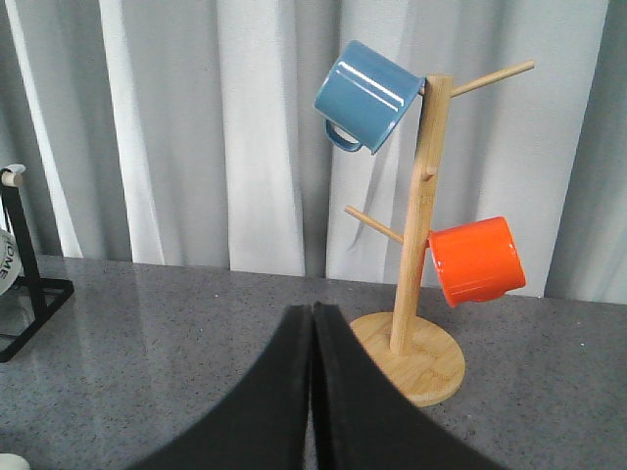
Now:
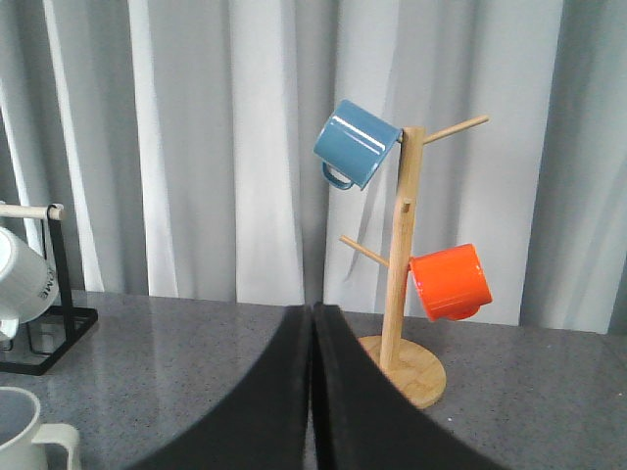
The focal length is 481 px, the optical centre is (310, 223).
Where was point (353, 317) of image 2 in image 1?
[358, 288]
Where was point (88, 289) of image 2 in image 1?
[65, 254]
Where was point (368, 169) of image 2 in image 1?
[383, 129]
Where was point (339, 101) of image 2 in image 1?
[346, 43]
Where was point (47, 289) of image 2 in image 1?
[6, 266]
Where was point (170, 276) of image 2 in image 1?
[155, 241]
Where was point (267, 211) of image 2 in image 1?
[262, 170]
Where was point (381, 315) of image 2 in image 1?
[392, 288]
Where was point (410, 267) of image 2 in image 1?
[429, 244]
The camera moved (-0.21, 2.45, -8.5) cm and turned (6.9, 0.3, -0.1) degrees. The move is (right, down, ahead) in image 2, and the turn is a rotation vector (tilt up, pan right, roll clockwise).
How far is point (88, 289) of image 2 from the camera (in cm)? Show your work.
In image 1: (65, 254)
Lens distortion: small
Without the rotation = (65, 254) rotated by (-6.9, -0.3, 0.1) degrees = (58, 313)
Shift in x = 58 - 88 = -30 px
Pixels from centre = 58 - 310 = -252 px
Depth = (focal length * move right - pixels from centre * move ahead) / shift = (481 * (-0.21) - (-252) * (-8.5)) / (-30) = (-101.01 - 2142) / (-30) = -2243.01 / (-30) = 74.8 cm
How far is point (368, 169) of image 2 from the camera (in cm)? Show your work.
In image 1: (383, 129)
Lens distortion: small
Without the rotation = (383, 129) rotated by (-6.9, -0.3, 0.1) degrees = (379, 188)
Shift in y = 188 - 169 = 19 px
Pixels from centre = 188 - 223 = -35 px
Depth = (focal length * move down - pixels from centre * move ahead) / shift = (481 * 2.45 - (-35) * (-8.5)) / 19 = (1178.45 - 297.5) / 19 = 880.95 / 19 = 46.4 cm
